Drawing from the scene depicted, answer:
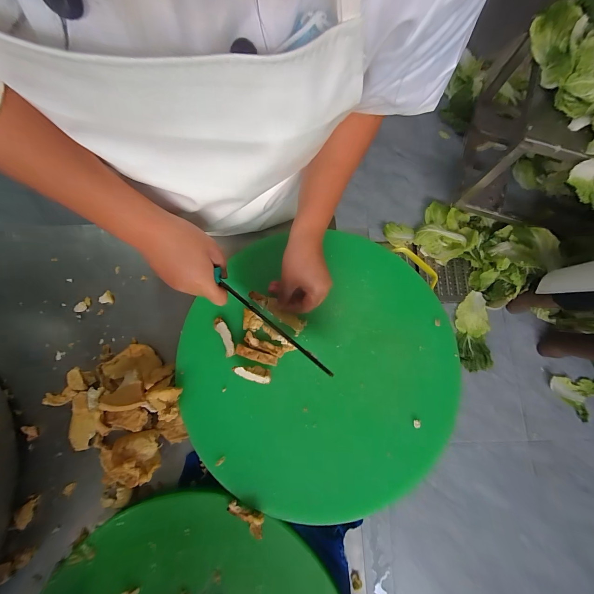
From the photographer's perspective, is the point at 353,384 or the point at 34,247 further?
the point at 34,247

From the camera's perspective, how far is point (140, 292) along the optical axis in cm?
44.9

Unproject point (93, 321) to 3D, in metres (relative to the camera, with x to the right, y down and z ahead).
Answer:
(-0.340, 0.042, 0.449)

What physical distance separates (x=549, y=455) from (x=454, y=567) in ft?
1.898

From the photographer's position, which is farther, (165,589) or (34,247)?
(34,247)

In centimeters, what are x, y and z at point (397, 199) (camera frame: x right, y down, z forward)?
(54.5, -53.2, 146.3)

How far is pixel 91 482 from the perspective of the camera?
0.397m

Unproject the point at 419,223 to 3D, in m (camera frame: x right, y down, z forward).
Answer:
(0.642, -0.384, 1.408)

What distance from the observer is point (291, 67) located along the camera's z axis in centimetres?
15.5

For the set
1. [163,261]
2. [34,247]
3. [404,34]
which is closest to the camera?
[404,34]

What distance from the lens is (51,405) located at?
16.40 inches

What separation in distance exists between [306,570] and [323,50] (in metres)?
0.514

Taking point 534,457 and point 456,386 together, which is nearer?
point 456,386

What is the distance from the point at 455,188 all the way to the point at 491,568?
5.318ft

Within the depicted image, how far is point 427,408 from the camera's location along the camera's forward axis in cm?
38.2

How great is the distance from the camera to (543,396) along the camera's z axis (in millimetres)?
1197

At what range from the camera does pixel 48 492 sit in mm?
390

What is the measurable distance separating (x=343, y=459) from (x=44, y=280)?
1.825 feet

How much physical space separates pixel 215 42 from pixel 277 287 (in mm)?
269

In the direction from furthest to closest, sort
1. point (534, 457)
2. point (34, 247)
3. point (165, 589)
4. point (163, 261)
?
1. point (534, 457)
2. point (34, 247)
3. point (165, 589)
4. point (163, 261)

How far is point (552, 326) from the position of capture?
127.2 centimetres

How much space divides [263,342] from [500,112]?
5.490 ft

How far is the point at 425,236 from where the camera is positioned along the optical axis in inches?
53.98
